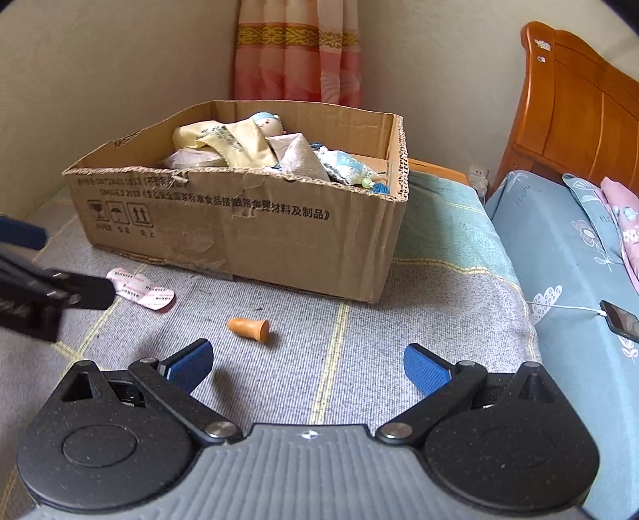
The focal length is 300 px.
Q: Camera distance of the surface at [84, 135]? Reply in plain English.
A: The surface at [84, 135] is at a depth of 12.6 inches.
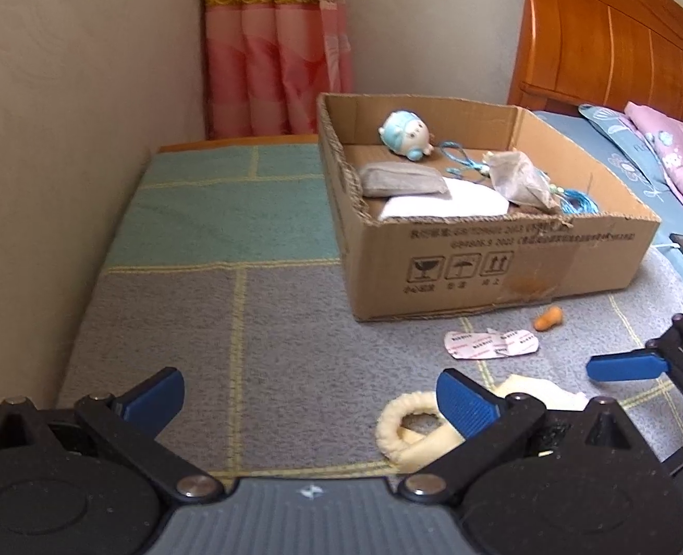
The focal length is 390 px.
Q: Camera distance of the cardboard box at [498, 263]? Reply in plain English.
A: The cardboard box at [498, 263] is at a depth of 8.8 inches.
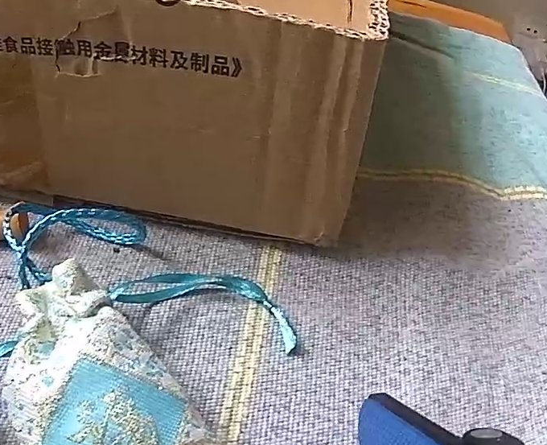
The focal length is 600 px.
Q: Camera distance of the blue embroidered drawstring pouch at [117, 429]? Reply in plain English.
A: The blue embroidered drawstring pouch at [117, 429] is at a depth of 4.8 inches.
